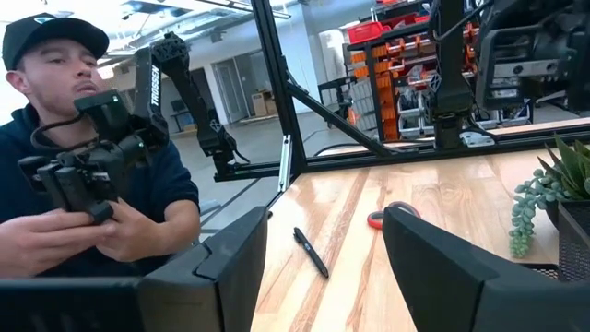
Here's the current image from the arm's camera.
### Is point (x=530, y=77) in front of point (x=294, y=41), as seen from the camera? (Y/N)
Y

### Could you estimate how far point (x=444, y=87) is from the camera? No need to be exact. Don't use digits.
Five hundred eighty-four millimetres

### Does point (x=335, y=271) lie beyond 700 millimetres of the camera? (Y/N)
N

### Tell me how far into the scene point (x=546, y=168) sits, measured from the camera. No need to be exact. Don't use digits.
Three hundred twenty-seven millimetres

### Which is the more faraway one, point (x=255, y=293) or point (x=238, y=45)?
Point (x=238, y=45)

